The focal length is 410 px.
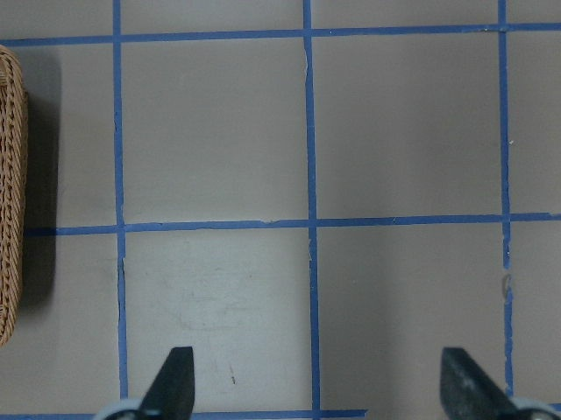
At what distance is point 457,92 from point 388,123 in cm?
9.4

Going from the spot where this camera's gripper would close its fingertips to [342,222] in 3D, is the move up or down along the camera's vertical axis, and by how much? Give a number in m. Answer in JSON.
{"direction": "up", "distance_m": 0.044}

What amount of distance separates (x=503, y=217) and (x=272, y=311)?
1.016 ft

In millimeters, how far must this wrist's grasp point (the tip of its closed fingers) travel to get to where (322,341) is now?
360

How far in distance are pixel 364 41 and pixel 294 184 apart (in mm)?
198

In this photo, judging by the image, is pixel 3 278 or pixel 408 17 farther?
pixel 408 17

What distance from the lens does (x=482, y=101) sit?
19.86 inches

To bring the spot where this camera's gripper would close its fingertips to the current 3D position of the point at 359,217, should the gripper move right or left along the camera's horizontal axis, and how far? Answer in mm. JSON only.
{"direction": "right", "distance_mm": 83}

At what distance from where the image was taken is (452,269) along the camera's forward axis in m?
0.50

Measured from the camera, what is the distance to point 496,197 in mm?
504

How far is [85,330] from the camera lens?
0.50 m

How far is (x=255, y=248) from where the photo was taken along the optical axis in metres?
0.50

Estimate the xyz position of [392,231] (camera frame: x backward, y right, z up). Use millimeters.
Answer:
(-504, 136, -25)

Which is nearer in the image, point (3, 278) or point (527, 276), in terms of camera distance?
point (3, 278)

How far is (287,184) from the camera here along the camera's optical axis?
0.51 m

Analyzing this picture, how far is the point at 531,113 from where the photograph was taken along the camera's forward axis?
1.655 ft

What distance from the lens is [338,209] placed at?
505mm

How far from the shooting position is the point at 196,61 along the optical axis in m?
0.51

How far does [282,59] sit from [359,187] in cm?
18.7

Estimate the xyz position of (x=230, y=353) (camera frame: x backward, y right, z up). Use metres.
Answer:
(-0.504, -0.064, -0.177)

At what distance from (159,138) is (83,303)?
0.740ft

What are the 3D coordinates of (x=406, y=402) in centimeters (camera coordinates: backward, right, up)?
(-50.3, 15.3, -23.6)

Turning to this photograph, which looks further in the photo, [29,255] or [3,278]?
[29,255]

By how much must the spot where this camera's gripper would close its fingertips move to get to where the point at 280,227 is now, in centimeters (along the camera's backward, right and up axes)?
(-34.4, -1.5, 3.8)

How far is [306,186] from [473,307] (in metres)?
0.26
